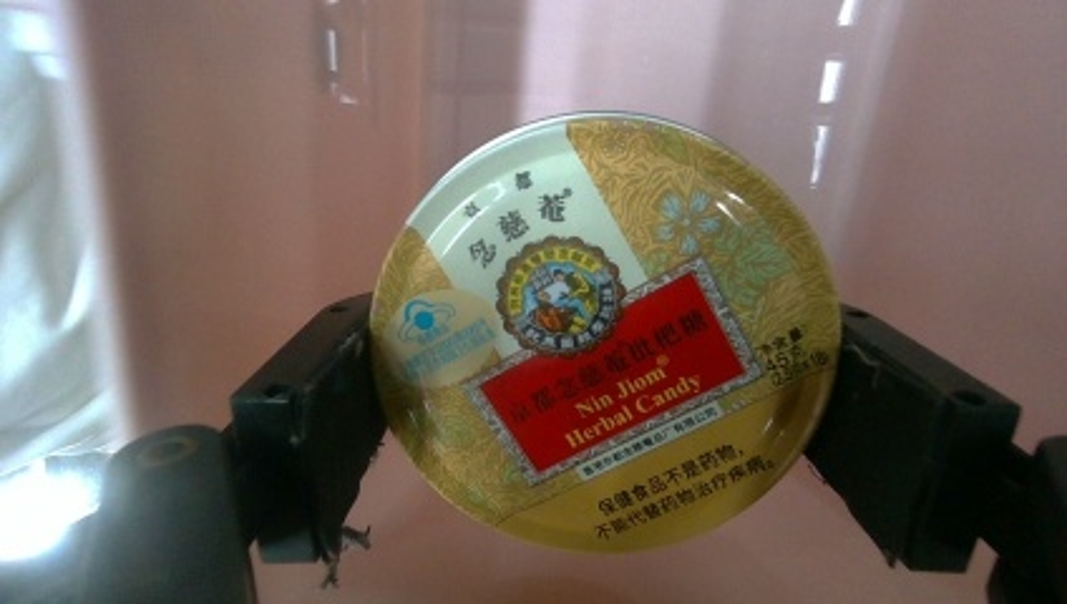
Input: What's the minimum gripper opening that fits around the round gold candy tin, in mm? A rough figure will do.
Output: 67 mm
